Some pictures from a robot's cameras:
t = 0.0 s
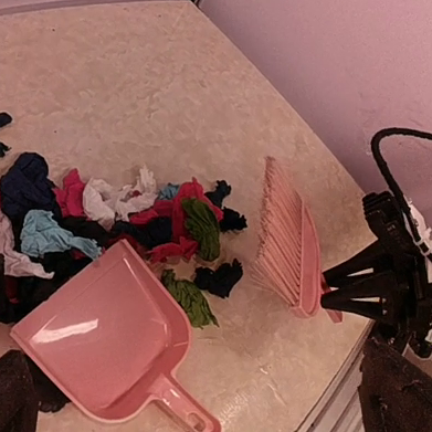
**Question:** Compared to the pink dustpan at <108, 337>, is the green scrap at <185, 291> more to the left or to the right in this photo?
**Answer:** right

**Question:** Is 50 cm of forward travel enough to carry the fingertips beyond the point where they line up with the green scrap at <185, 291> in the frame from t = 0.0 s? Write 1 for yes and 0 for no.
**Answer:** 1

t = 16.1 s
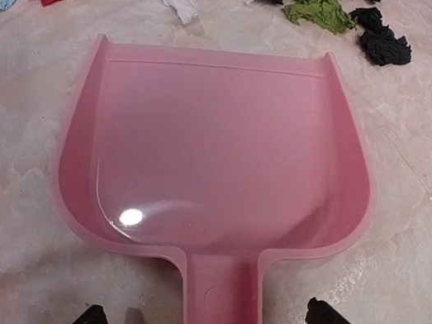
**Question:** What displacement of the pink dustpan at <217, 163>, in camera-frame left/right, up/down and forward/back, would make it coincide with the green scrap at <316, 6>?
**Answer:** right: 7.6 cm, up: 11.9 cm, forward: 3.7 cm

